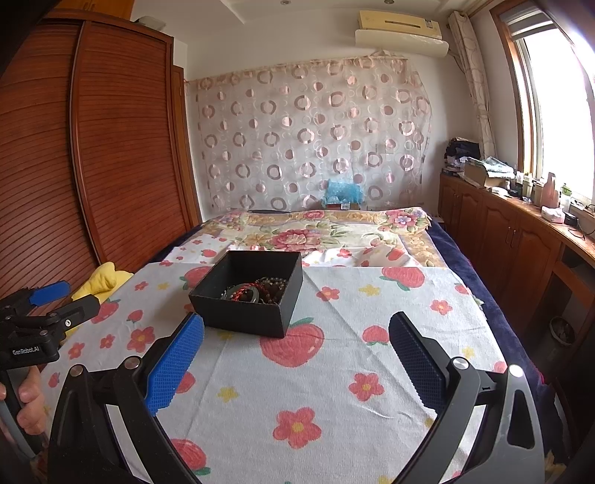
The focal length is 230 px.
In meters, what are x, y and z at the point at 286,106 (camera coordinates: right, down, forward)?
(-0.090, -1.311, 1.789)

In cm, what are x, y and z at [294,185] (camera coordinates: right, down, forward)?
(-1.7, -61.8, 212.5)

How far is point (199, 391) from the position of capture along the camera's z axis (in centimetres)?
20.2

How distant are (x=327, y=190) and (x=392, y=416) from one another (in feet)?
6.84

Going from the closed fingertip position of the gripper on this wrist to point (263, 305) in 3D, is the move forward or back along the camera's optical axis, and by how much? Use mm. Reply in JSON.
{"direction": "forward", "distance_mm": 122}

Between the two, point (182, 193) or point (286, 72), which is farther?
point (286, 72)

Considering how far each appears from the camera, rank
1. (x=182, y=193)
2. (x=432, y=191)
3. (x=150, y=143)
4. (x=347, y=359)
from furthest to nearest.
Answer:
1. (x=432, y=191)
2. (x=182, y=193)
3. (x=150, y=143)
4. (x=347, y=359)

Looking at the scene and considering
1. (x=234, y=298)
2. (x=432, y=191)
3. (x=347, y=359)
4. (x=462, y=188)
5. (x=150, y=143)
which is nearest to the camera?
(x=347, y=359)

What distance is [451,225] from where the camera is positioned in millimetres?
1699

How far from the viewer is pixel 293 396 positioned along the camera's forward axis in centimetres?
19.8

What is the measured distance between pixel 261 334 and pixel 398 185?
6.743ft

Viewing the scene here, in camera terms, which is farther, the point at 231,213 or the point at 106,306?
the point at 231,213

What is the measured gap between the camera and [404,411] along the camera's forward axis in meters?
0.16

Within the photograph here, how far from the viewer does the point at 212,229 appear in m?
1.31

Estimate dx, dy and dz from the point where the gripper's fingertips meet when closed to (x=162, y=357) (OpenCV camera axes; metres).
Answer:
(-0.050, 0.002, -0.062)

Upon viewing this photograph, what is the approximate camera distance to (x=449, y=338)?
0.23 m

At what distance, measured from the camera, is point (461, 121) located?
151.4 cm

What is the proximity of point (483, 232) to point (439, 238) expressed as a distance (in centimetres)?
56.2

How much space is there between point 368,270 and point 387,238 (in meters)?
0.82

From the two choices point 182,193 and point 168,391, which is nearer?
point 168,391

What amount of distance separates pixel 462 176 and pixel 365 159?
900mm

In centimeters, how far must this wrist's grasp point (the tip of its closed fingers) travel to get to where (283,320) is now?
14.5

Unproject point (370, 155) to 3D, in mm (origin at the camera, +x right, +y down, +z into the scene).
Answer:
(674, -869, 1893)

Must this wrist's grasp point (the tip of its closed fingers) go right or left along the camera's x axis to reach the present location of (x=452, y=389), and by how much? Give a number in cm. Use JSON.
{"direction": "right", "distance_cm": 4.9}

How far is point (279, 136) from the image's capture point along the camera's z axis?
1928mm

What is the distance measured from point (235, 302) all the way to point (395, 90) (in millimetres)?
2193

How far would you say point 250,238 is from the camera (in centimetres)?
127.3
